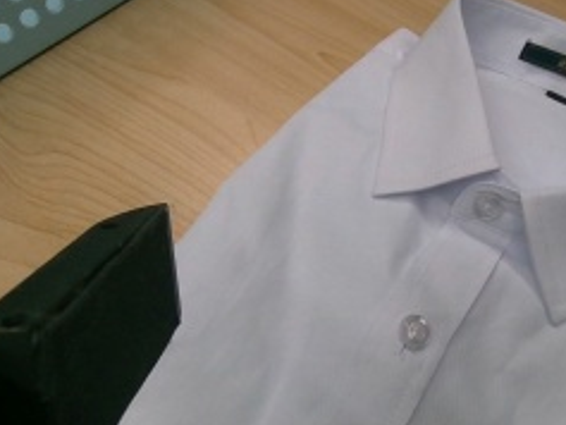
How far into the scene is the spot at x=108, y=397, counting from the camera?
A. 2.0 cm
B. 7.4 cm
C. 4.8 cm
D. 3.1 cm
B. 7.4 cm
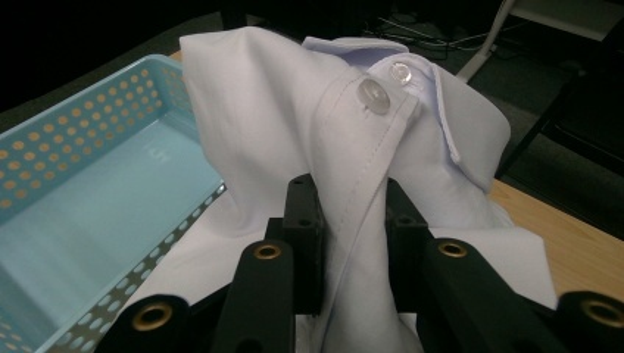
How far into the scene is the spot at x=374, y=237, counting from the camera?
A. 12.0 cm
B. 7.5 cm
B. 7.5 cm
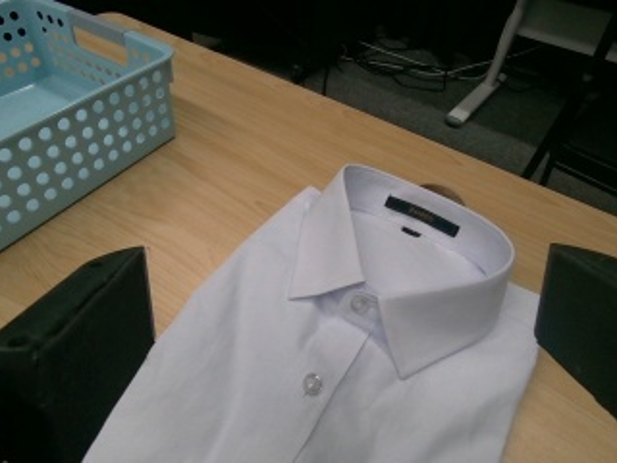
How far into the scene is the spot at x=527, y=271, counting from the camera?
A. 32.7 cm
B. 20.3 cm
A. 32.7 cm
